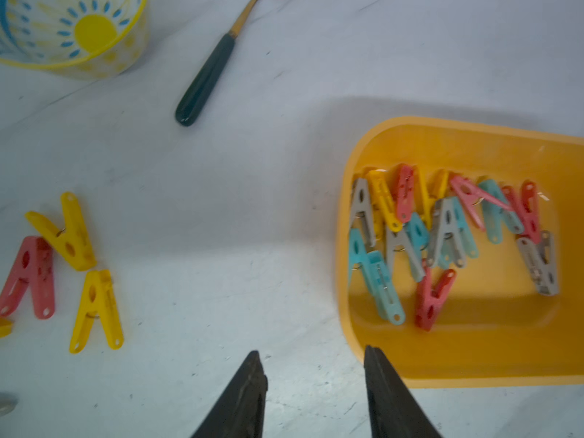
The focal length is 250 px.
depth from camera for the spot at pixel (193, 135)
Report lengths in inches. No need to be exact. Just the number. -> 8
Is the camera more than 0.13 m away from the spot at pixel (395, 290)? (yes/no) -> yes
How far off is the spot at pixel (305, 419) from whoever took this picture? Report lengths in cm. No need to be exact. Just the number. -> 20
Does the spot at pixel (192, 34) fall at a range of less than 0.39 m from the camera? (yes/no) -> yes
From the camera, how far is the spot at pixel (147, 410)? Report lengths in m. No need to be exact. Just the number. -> 0.19
